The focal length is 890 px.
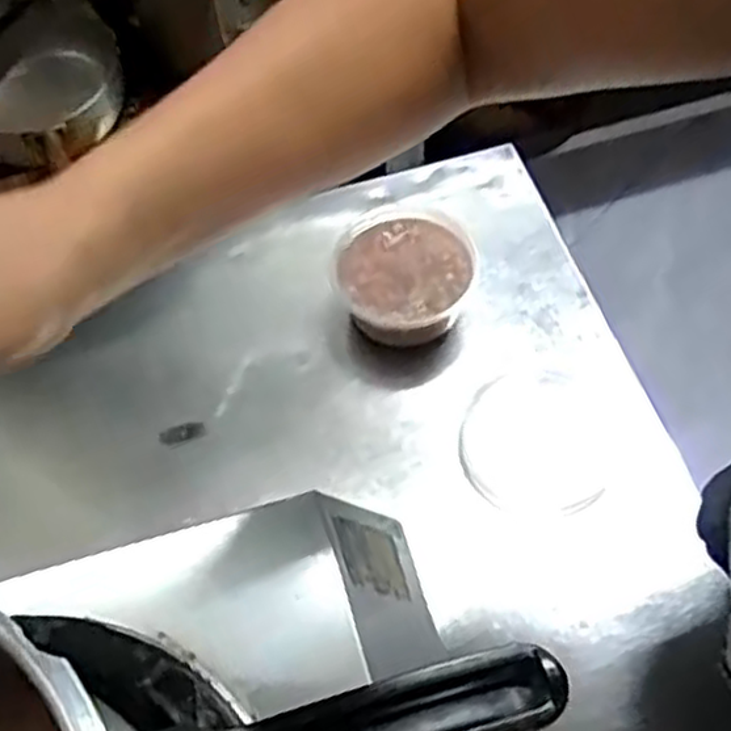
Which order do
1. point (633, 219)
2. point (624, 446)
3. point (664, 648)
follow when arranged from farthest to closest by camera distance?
point (633, 219)
point (624, 446)
point (664, 648)

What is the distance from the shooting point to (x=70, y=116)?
1131 millimetres

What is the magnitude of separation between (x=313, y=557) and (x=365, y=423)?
0.730ft

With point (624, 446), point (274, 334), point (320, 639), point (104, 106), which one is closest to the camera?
point (320, 639)

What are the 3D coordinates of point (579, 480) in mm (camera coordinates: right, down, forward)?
(159, 86, 657)

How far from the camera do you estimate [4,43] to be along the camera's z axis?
27.56 inches

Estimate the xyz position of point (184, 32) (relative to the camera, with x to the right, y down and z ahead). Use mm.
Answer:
(-223, -409, 1137)

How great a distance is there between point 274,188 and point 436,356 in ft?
1.330

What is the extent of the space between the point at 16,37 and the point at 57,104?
422mm

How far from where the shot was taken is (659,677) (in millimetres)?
572

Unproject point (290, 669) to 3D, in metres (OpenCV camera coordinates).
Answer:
(-0.041, 0.165, 0.474)

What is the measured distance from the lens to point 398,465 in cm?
70.4

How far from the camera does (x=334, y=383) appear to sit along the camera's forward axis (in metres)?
0.722

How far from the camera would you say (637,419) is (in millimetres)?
683

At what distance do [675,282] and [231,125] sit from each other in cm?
145.2

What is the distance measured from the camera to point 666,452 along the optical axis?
26.30 inches

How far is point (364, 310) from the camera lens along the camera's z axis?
687mm

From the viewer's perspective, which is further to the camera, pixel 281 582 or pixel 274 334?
pixel 274 334

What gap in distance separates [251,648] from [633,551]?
29.3 cm

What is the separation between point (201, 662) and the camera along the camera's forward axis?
476 mm

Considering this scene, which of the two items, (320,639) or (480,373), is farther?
(480,373)

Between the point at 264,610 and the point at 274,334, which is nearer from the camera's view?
the point at 264,610

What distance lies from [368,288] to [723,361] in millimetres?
991
